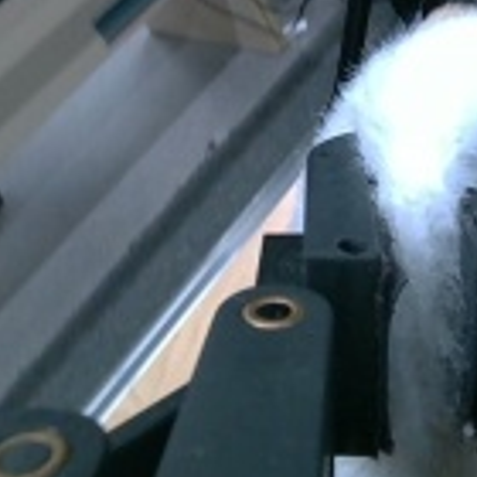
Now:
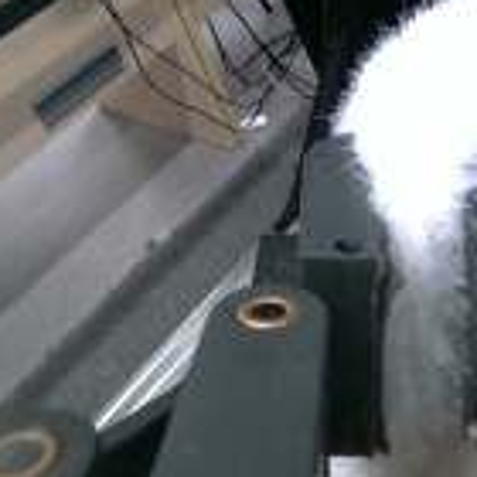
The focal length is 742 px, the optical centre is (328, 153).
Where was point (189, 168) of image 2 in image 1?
[239, 75]
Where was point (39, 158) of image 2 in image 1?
[101, 81]
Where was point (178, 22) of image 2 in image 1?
out of view
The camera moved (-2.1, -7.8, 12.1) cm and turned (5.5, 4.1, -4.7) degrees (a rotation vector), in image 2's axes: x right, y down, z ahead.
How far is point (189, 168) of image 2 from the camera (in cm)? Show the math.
In image 1: (239, 75)
Lens distortion: small
With the camera's turn undone = (239, 75) rotated by (-5.5, -4.1, 4.7) degrees = (189, 137)
Disparity in y = 137 - 168 = -31 px
Pixels from centre = 137 - 153 = -16 px
Depth = (focal length * move down - pixels from centre * move ahead) / disparity = (742 * (-7.8) - (-16) * 12.1) / (-31) = (-5787.6 - (-193.6)) / (-31) = -5594 / (-31) = 180.5 cm
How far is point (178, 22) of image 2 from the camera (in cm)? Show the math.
In image 1: out of view, so can't triangulate
Depth ≈ 162.0 cm
